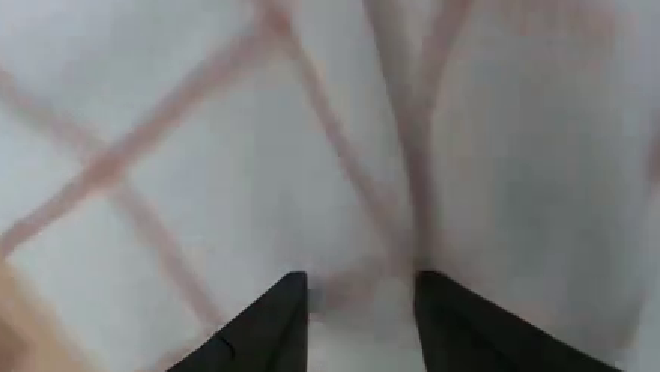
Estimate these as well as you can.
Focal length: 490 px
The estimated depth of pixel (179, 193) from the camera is 11.3 centimeters.
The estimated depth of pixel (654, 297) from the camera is 10.2 centimeters.
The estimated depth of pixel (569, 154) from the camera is 9.9 centimeters.
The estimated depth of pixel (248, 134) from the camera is 10.8 centimeters.
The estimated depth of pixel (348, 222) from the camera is 11.0 centimeters.
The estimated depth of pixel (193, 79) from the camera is 10.5 centimeters.
